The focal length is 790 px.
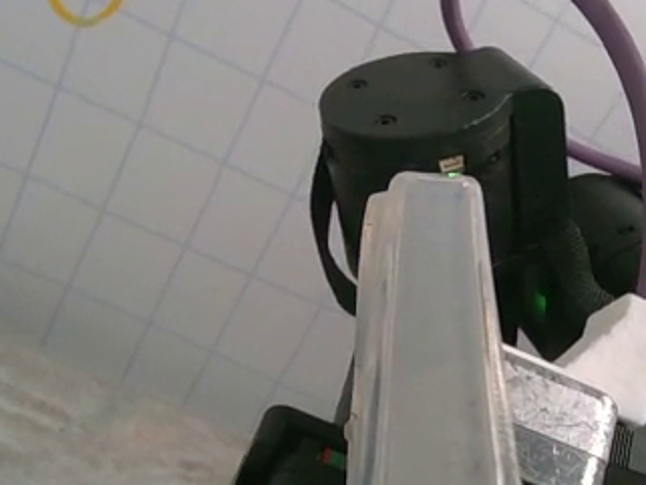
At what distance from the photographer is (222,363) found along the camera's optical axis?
77.2cm

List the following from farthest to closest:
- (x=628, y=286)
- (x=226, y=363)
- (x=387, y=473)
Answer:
(x=226, y=363) > (x=628, y=286) > (x=387, y=473)

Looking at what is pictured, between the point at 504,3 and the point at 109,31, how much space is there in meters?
0.319

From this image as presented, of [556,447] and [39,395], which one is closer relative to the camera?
[556,447]

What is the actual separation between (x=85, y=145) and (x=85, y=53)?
0.256 feet

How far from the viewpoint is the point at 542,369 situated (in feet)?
0.494

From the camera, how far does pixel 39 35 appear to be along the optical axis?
66.3 cm

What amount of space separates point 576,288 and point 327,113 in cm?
9.9

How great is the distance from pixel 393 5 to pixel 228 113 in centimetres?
16.4

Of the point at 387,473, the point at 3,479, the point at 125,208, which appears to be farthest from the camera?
the point at 125,208

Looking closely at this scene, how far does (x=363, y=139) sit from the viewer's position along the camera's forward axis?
0.715 ft

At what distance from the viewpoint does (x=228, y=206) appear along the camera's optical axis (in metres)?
0.711

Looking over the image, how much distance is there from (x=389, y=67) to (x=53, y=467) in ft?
1.487

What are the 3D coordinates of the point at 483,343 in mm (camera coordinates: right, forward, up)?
(15, 71, -9)

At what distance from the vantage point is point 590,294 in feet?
0.828

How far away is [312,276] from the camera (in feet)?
2.405

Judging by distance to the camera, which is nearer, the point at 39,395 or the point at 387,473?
the point at 387,473

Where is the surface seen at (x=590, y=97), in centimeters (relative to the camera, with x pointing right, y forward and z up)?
(22.9, 65.9, 12.4)

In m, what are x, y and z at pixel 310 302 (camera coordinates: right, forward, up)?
(-0.010, 0.743, -0.057)

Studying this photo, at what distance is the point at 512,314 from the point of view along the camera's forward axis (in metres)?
0.271

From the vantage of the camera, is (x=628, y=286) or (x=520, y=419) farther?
(x=628, y=286)

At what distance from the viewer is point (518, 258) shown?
25.7cm

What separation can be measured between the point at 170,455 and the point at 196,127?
0.896 ft
